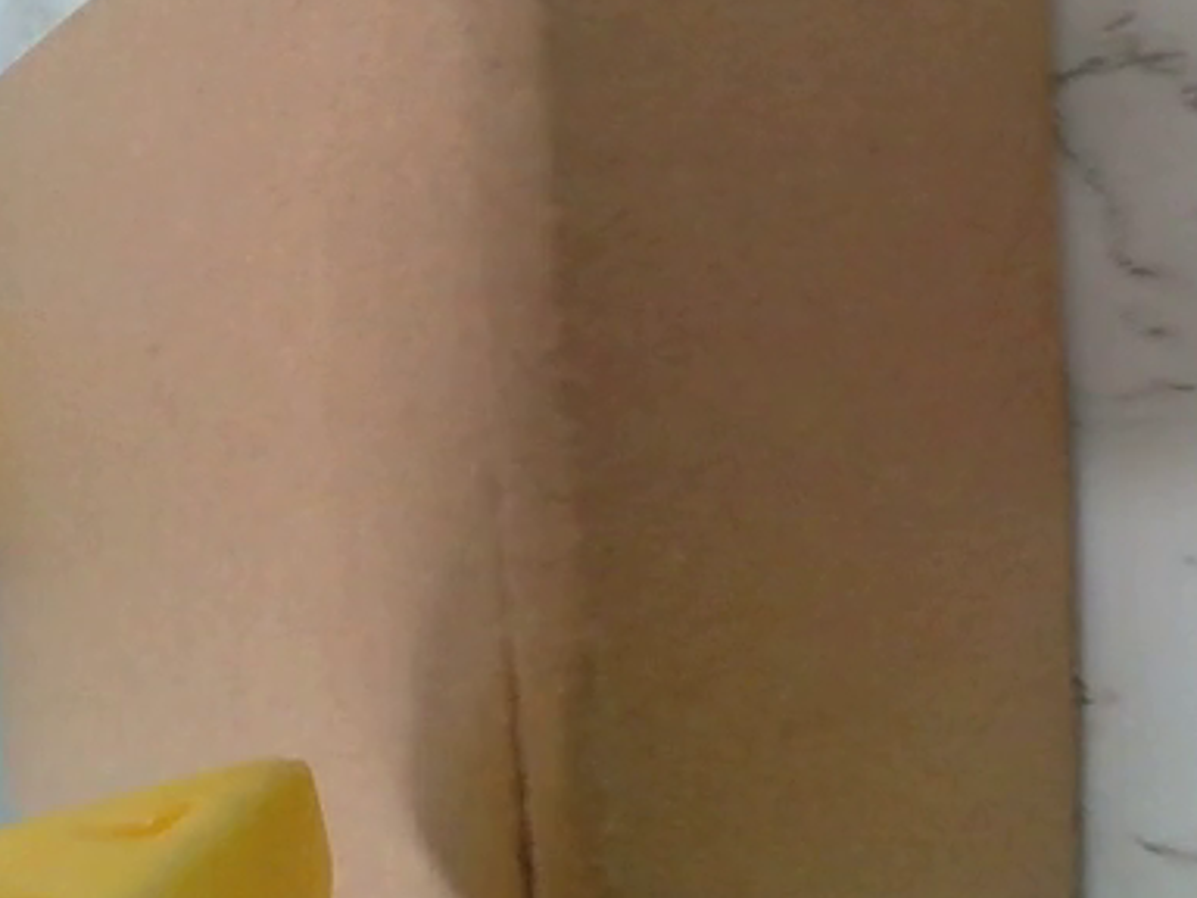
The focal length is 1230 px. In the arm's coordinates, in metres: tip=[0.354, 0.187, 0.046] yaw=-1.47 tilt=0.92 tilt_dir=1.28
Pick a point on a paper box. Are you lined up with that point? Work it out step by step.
Paper box: at (550, 282)
Going straight down, the gripper lands at: (777, 826)
Error right in the image ≈ -0.002 m
Error up in the image ≈ 0.042 m
Image right, in the arm's axes = (cos(yaw), sin(yaw)) = (cos(-1.47), sin(-1.47)) = (0.101, -0.995)
Image up, in the arm's axes = (-sin(yaw), cos(yaw)) = (0.995, 0.101)
Move = error right · image right + error up · image up = -0.002 · (0.101, -0.995) + 0.042 · (0.995, 0.101) = (0.042, 0.006) m
New position = tip + move = (0.354, 0.187) + (0.042, 0.006) = (0.396, 0.193) m
Distance to move = √(0.042² + 0.006²) = 0.042 m
Lined up (within 0.02 m)? 0.042 ≥ 0.02, so no
